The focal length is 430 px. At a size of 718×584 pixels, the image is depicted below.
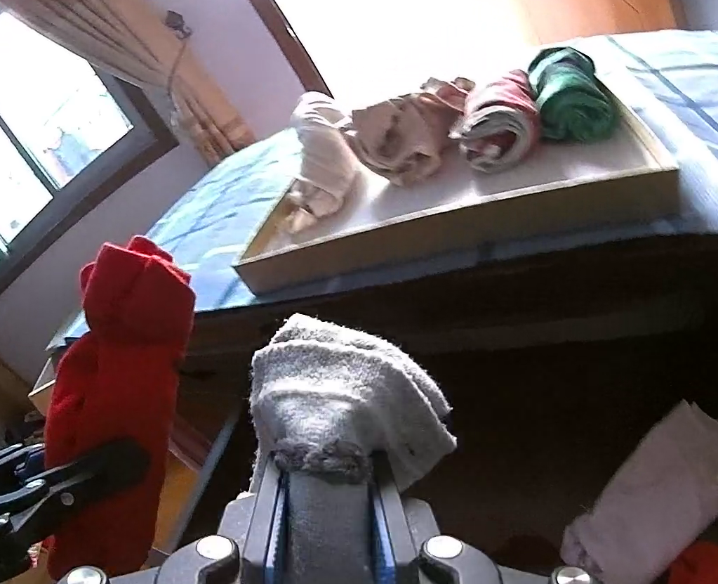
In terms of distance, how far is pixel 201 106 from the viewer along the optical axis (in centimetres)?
141.8

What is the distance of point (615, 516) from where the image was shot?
215 mm

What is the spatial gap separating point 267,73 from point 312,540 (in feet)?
5.475

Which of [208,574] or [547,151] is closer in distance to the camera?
[208,574]

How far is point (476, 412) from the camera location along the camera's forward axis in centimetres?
34.9

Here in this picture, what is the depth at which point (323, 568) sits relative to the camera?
3.25 inches

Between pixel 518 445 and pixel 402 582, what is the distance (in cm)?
27.8

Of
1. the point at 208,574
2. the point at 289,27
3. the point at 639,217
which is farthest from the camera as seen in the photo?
the point at 289,27

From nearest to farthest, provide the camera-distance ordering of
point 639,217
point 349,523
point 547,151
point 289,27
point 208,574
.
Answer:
point 208,574, point 349,523, point 639,217, point 547,151, point 289,27

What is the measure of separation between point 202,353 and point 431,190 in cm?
26.0

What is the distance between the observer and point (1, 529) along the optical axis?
8.9cm

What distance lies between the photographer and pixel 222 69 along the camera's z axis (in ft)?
4.667

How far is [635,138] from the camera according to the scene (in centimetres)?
25.9

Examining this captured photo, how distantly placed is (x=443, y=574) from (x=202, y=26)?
1735mm

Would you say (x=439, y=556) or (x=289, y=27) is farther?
(x=289, y=27)

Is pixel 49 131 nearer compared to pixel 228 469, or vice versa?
pixel 228 469

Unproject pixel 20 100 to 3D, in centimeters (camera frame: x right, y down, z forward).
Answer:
(-156.4, -100.6, 144.1)

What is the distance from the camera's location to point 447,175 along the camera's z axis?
13.15 inches

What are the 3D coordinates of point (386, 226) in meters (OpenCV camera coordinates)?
(0.017, -0.039, 0.257)

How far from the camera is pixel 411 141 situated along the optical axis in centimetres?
35.0

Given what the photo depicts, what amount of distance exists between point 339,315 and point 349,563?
0.215m

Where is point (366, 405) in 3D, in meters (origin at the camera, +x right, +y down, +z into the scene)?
(0.002, 0.028, 0.103)

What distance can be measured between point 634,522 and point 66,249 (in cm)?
220.4
